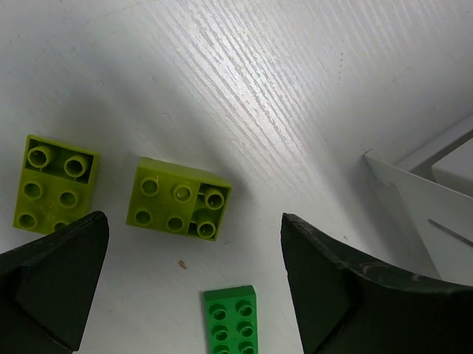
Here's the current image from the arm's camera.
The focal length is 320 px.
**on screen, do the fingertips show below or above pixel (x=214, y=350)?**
The fingertips appear above pixel (x=214, y=350) in the photo.

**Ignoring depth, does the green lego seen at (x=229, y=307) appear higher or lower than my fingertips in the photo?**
In the photo, the green lego seen at (x=229, y=307) appears lower than the fingertips.

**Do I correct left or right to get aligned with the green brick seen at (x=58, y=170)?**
Left, I think.

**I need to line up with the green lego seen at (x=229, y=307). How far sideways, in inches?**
Looks like 0.8 inches to the right.

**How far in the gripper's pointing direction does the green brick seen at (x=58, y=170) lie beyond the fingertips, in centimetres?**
About 1.7 centimetres, forward only.

